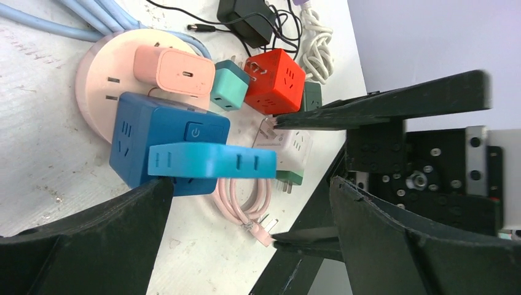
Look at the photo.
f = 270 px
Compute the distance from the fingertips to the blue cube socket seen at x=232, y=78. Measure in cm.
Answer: Approximately 18.0 centimeters.
